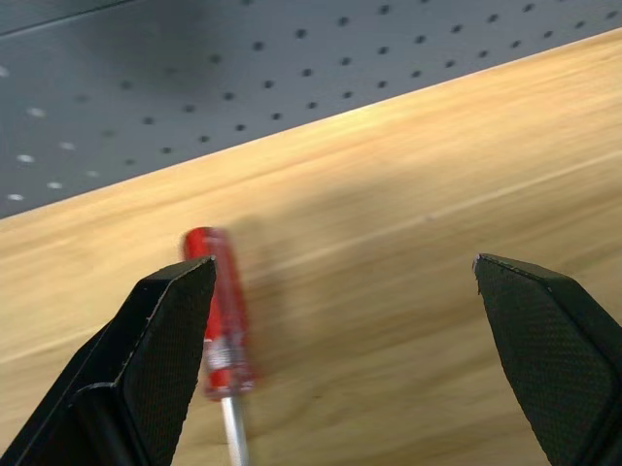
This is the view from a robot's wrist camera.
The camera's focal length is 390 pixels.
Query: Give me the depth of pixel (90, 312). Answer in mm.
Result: 195mm
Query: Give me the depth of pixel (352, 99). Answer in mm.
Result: 246mm
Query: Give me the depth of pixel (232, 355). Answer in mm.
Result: 166mm
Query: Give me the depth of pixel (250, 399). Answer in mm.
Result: 163mm
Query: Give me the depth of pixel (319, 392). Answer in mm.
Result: 162mm
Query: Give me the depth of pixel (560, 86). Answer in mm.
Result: 243mm
